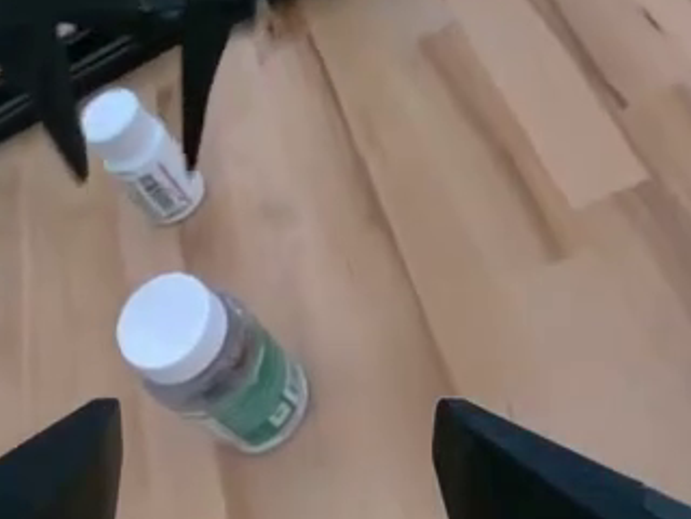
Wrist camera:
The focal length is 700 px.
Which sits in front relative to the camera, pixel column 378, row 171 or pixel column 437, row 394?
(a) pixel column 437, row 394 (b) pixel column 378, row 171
a
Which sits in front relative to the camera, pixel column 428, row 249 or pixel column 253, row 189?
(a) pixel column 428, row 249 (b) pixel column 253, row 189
a
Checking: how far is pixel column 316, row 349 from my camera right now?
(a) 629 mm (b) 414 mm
b
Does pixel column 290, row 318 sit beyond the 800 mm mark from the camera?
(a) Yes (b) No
b
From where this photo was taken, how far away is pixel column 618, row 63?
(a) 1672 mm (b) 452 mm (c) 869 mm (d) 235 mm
b
